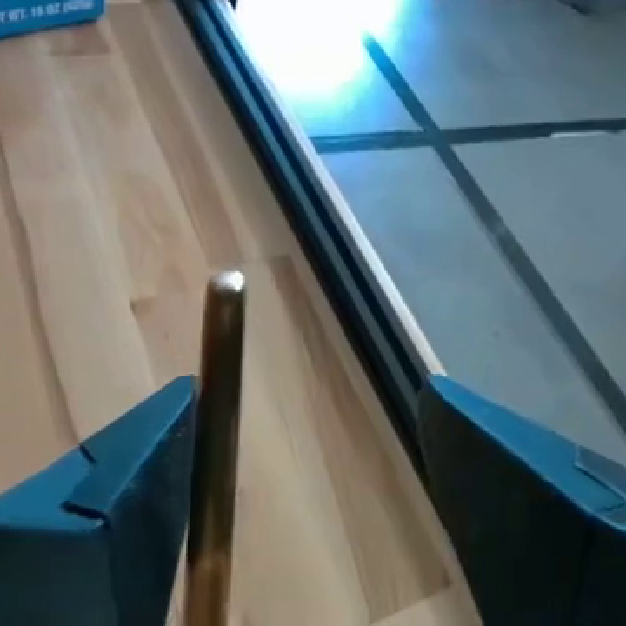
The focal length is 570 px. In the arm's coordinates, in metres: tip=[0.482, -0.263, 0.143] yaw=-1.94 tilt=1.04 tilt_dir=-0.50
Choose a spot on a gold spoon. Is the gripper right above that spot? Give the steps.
Gold spoon: at (221, 400)
Spot straight below the gripper: (209, 579)
Error right in the picture ≈ -0.021 m, after correcting for the viewing angle (in raw pixels, the point is right of the landing spot)
Error up in the picture ≈ -0.008 m, after correcting for the viewing angle (in raw pixels, the point is above the landing spot)
Picture right, in the arm's axes = (cos(yaw), sin(yaw)) = (cos(-1.94), sin(-1.94)) = (-0.361, -0.933)
Picture up, in the arm's axes = (-sin(yaw), cos(yaw)) = (0.933, -0.361)
Move = error right × picture right + error up × picture up = -0.021 × (-0.361, -0.933) + (-0.008) × (0.933, -0.361) = (0.000, 0.022) m
Target = tip + move = (0.482, -0.263) + (0.000, 0.022) = (0.482, -0.241) m
Length of the move = √(0.000² + 0.022²) = 0.022 m
Lined up (within 0.02 m)? 0.022 ≥ 0.02, so no
